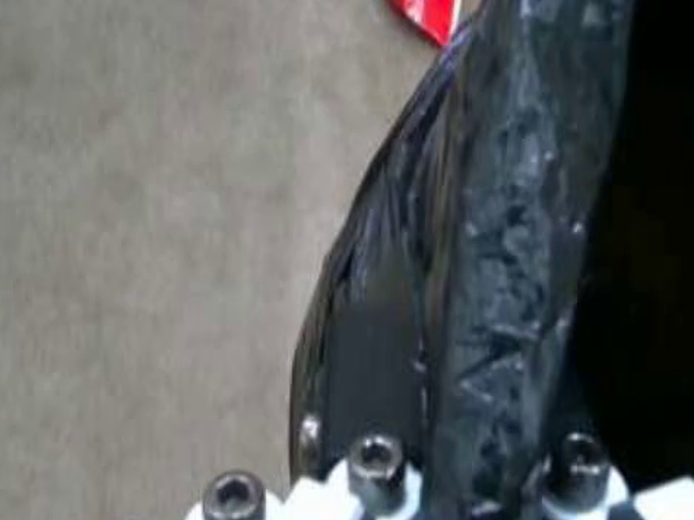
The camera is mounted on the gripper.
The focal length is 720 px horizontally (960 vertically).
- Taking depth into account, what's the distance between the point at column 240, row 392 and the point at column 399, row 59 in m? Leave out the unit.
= 0.346
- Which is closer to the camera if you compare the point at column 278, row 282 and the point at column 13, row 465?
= point at column 13, row 465
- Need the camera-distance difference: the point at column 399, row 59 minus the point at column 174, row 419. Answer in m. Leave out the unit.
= 0.214
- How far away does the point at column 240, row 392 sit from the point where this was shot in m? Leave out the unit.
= 0.584
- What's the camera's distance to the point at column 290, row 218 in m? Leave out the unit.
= 0.669
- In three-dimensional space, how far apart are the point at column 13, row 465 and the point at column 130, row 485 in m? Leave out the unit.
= 0.088
